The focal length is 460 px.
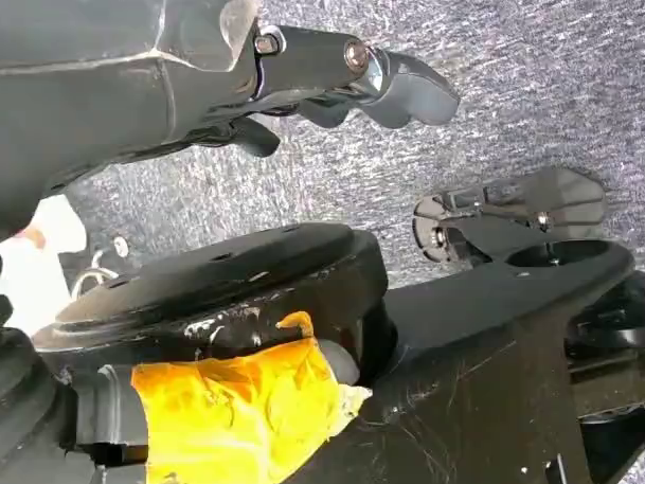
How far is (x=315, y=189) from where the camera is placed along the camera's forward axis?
98.1 centimetres

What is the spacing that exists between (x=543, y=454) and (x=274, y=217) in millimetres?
914

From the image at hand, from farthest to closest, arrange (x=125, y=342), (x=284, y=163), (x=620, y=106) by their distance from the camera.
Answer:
1. (x=284, y=163)
2. (x=620, y=106)
3. (x=125, y=342)

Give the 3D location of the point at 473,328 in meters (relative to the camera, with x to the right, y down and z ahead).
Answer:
(0.056, 0.032, 0.167)

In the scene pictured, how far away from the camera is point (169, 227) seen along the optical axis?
122.6 cm

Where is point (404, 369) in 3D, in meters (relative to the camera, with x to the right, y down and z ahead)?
(0.026, 0.041, 0.145)

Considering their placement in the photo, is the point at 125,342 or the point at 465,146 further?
the point at 465,146

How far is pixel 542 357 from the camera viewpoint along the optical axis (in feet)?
0.567

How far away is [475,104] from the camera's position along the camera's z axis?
2.555 feet

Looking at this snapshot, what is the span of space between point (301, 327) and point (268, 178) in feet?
3.063

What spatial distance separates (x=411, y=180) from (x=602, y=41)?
1.204 feet

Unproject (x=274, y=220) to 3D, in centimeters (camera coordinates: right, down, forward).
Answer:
(-11.0, -4.9, 105.6)

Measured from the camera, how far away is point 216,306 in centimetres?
11.8

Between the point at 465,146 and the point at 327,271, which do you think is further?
the point at 465,146

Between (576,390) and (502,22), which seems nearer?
(576,390)

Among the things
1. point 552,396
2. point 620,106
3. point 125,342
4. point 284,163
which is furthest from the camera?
point 284,163

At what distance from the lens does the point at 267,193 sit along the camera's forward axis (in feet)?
3.431

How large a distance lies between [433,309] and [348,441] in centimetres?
8.4

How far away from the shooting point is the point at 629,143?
0.680 m

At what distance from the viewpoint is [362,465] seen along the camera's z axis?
0.129 m

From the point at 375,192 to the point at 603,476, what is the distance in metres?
0.741

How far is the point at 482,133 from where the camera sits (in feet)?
2.571

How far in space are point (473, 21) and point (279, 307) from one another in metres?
0.784
